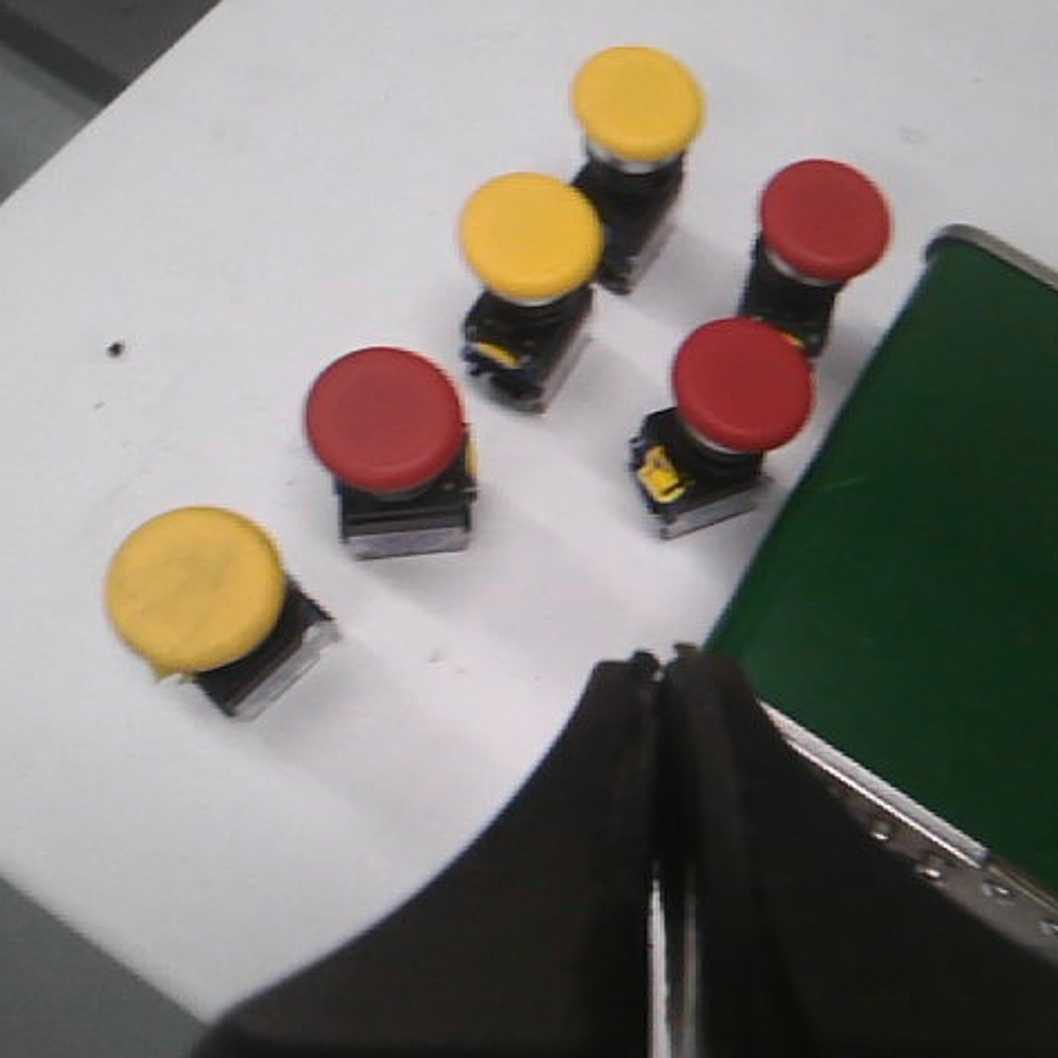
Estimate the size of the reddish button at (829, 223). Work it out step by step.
Real span ≈ 3.7 cm
Endpoints: (779, 173), (871, 265)
Span in the image = √((871 - 779)² + (265 - 173)²) = 130 px
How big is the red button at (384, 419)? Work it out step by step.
Real span ≈ 3.7 cm
Endpoints: (307, 432), (459, 407)
Span in the image = √((459 - 307)² + (432 - 407)²) = 154 px
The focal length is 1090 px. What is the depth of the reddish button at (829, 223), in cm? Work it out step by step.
Depth = focal length × real span / span in the image = 1090 × 3.7 / 130 = 31.0 cm
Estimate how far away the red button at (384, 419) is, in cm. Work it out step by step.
Depth = focal length × real span / span in the image = 1090 × 3.7 / 154 = 26.2 cm
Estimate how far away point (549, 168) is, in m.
0.389
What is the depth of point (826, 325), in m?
0.336
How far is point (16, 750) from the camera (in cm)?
30.0
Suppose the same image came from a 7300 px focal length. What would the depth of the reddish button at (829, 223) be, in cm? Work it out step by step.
Depth = focal length × real span / span in the image = 7300 × 3.7 / 130 = 207.8 cm
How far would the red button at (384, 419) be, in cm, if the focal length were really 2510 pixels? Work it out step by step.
Depth = focal length × real span / span in the image = 2510 × 3.7 / 154 = 60.3 cm
